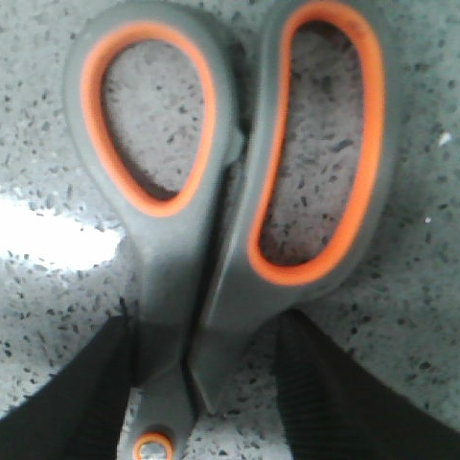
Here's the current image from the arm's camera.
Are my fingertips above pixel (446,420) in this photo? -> Yes
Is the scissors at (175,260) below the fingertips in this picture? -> No
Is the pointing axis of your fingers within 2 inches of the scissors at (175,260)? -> Yes
